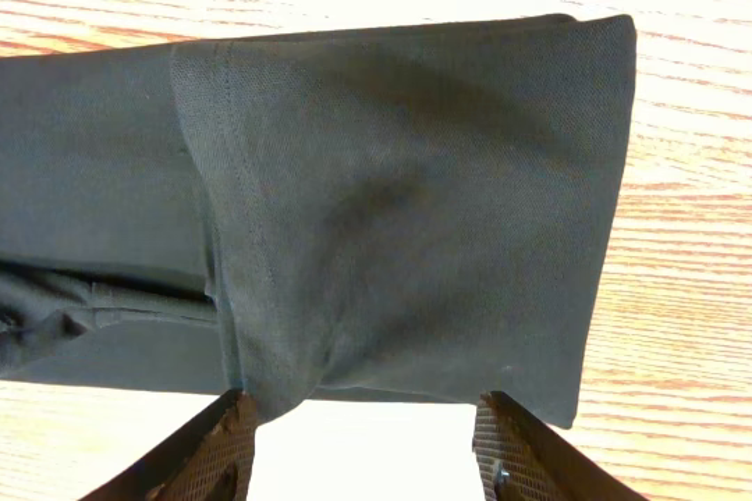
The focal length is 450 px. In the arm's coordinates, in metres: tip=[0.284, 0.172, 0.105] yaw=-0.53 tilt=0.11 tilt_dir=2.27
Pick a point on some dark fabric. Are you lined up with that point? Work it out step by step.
Dark fabric: at (347, 183)
Going straight down, the gripper lands at: (391, 231)
Gap right in the image ≈ -0.018 m
Gap up in the image ≈ 0.022 m
Image right, in the arm's axes = (cos(yaw), sin(yaw)) = (cos(-0.53), sin(-0.53)) = (0.863, -0.506)
Image up, in the arm's axes = (-sin(yaw), cos(yaw)) = (0.506, 0.863)
Move = gap right × image right + gap up × image up = -0.018 × (0.863, -0.506) + 0.022 × (0.506, 0.863) = (-0.004, 0.028) m
New position = tip + move = (0.284, 0.172) + (-0.004, 0.028) = (0.280, 0.200) m
Distance to move = √((-0.004)² + 0.028²) = 0.028 m
Lined up (within 0.02 m)? 0.028 ≥ 0.02, so no
